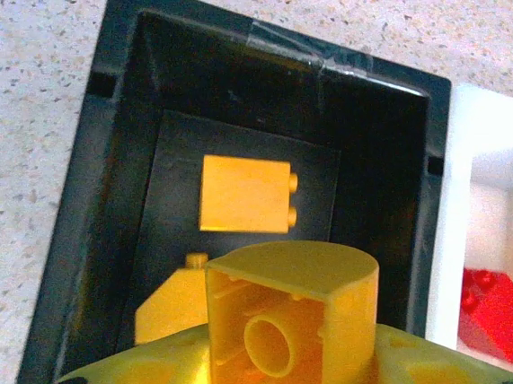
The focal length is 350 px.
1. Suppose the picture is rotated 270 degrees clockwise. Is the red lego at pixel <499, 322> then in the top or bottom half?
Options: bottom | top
top
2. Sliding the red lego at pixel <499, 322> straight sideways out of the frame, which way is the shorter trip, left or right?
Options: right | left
right
